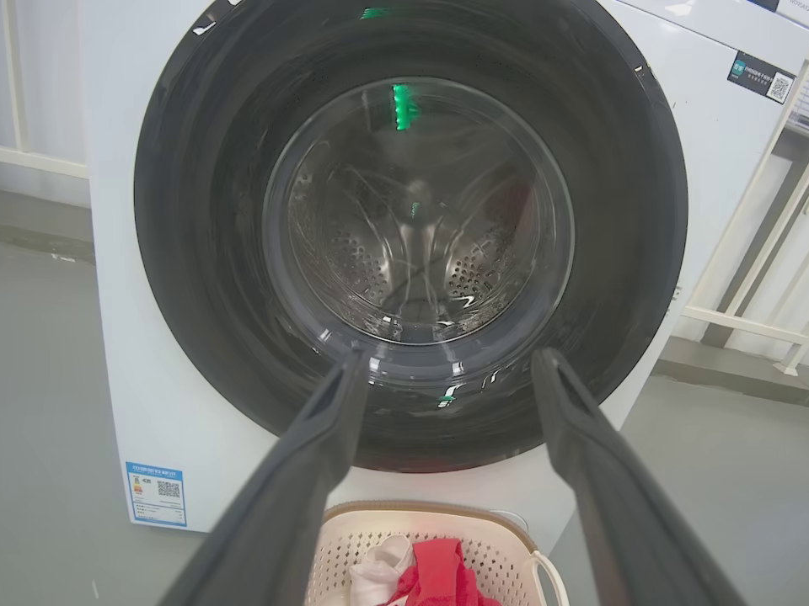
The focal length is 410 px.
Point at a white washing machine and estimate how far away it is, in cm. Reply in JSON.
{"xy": [417, 179], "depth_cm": 40.7}
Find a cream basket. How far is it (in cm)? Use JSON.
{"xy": [503, 556], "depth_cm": 55.2}
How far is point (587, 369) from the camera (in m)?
0.429
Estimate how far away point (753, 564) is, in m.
0.787
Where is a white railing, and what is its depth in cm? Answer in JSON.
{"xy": [803, 337], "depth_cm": 156.0}
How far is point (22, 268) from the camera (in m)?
1.051
